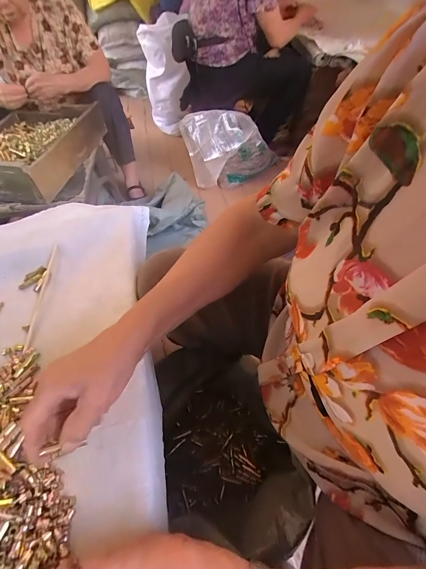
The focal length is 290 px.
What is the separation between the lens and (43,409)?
0.259 meters

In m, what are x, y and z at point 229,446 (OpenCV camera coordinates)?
(0.034, 0.327, 0.587)

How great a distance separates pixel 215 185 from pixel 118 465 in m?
1.354

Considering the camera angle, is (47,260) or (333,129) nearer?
(333,129)

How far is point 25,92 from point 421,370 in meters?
1.407

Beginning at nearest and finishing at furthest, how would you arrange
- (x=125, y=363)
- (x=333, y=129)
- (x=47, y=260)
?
(x=333, y=129)
(x=125, y=363)
(x=47, y=260)

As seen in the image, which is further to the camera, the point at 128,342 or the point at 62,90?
the point at 62,90

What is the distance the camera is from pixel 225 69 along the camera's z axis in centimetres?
137.7

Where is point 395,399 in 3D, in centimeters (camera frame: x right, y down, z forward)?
(11.7, 7.4, 18.6)

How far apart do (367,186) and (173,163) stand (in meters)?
1.628

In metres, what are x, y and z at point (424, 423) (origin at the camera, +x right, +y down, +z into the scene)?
(0.127, 0.083, 0.174)

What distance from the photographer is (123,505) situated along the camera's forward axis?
0.289 meters

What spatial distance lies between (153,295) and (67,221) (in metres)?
0.337

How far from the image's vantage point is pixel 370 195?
0.214 m

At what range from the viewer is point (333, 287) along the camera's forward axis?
228 mm

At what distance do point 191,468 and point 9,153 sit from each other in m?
0.990

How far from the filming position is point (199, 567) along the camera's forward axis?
219mm

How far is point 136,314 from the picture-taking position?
0.293 meters

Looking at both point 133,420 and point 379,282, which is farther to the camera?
point 133,420

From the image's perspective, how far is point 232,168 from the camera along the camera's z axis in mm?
1455

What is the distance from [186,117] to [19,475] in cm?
132.3

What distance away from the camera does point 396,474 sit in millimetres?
191

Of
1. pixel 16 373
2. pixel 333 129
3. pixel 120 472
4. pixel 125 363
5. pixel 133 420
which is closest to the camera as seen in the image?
pixel 333 129
